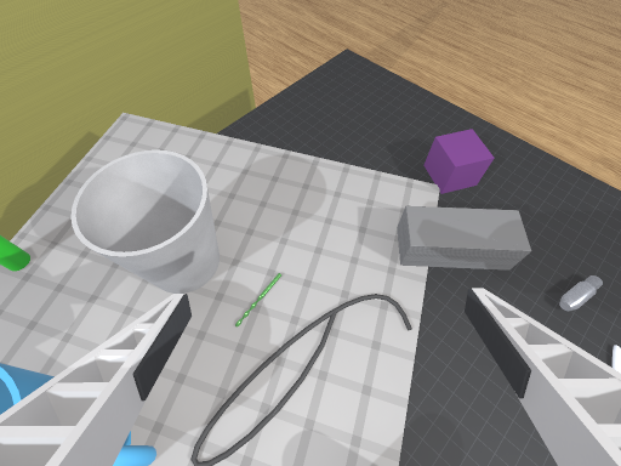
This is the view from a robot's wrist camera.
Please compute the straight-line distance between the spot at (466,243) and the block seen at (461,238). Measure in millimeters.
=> 5 mm.
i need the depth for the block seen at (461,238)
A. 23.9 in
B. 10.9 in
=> B
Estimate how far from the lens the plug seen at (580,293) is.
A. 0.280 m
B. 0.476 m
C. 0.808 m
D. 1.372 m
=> A
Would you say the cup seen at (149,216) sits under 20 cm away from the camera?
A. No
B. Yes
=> A
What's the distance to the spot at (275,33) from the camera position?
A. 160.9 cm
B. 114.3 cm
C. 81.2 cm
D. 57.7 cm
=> A
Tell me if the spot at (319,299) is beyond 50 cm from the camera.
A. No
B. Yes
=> A
